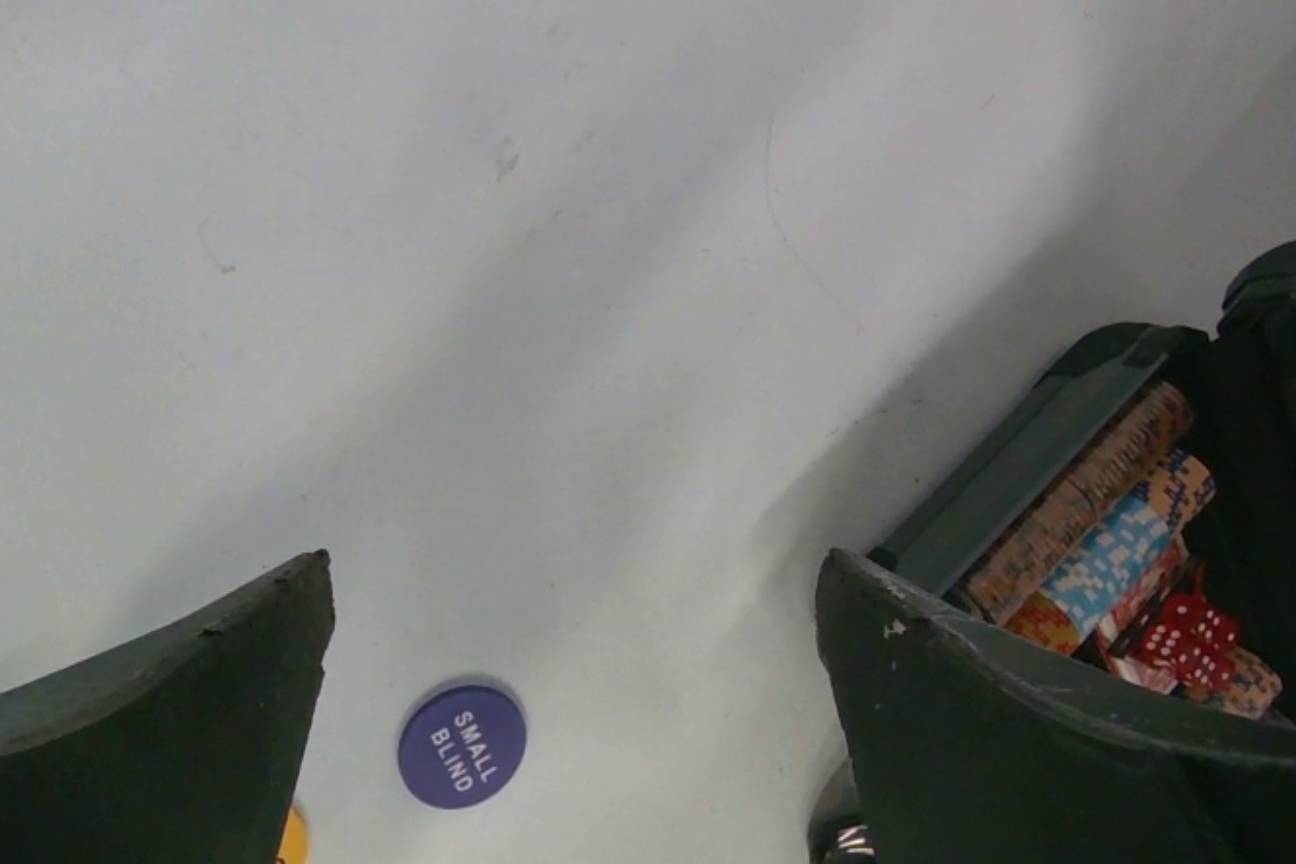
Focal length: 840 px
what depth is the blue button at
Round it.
~30 cm
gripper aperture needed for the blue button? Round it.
~5 cm
